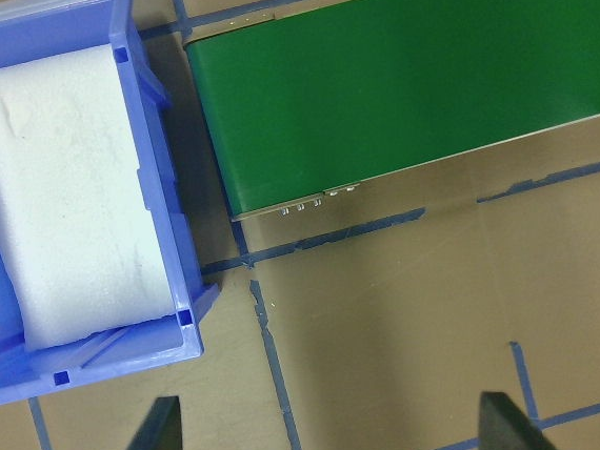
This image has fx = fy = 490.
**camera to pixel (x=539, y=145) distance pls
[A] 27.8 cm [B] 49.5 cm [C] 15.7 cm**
[B]

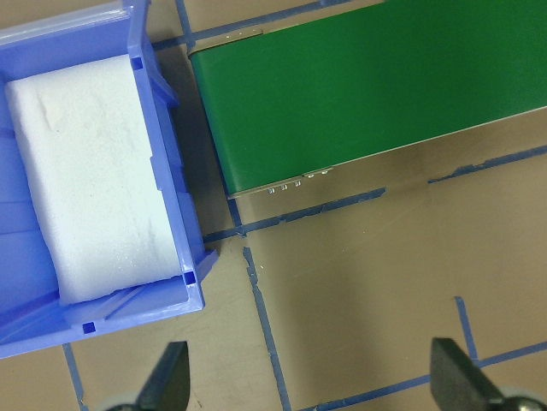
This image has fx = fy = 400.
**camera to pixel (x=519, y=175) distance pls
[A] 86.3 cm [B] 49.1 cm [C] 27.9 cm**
[B]

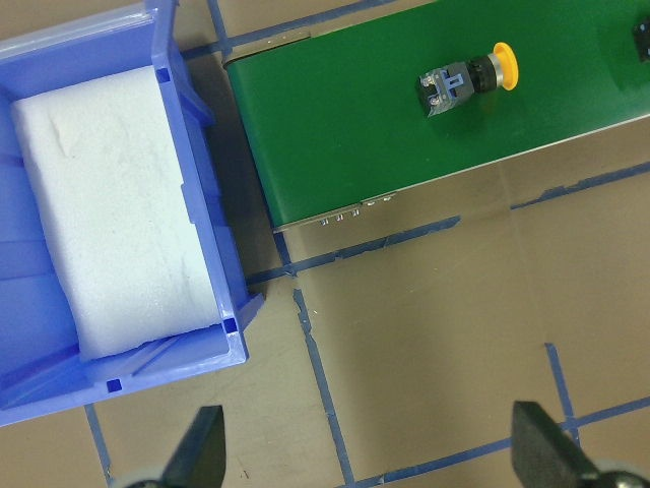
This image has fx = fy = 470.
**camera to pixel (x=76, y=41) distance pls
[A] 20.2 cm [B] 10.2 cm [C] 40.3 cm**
[C]

